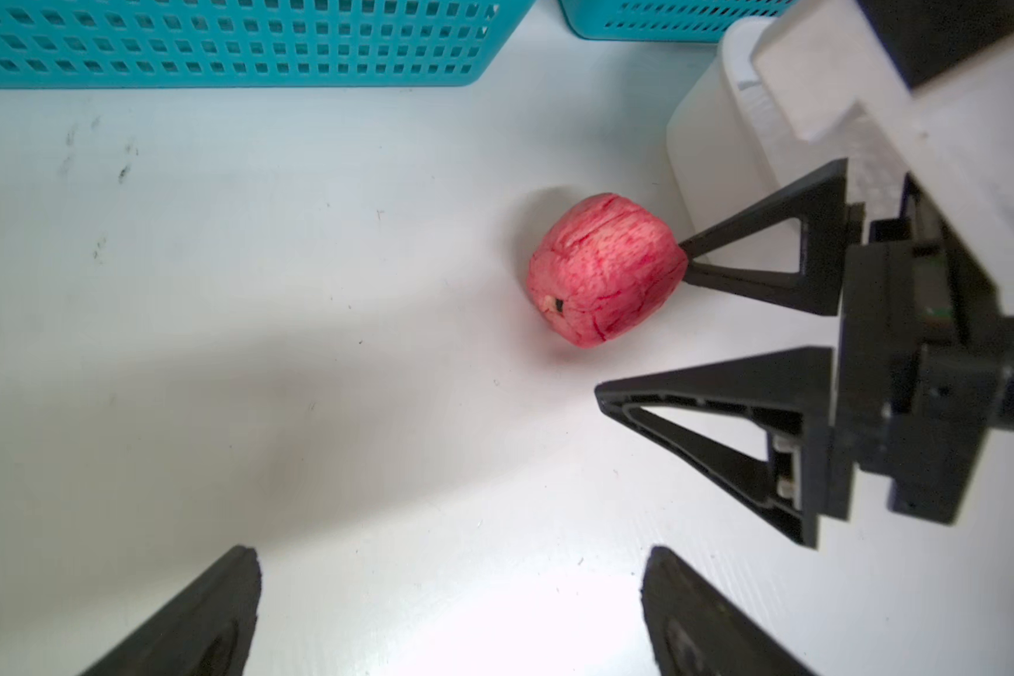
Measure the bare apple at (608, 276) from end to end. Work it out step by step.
Real size ~ 6.3 cm
Endpoints: (555, 223), (648, 316)
Size in pixels = sqrt((648 - 555)**2 + (316 - 223)**2) = 132 px
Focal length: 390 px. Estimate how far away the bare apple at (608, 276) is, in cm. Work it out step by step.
Distance = focal length * real size / size in pixels = 390 * 6.3 / 132 = 18.6 cm
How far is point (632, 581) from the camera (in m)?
0.21
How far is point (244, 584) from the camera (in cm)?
8.9
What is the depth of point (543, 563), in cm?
19.7
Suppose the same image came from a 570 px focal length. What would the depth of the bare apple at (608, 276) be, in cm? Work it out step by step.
Distance = focal length * real size / size in pixels = 570 * 6.3 / 132 = 27.2 cm
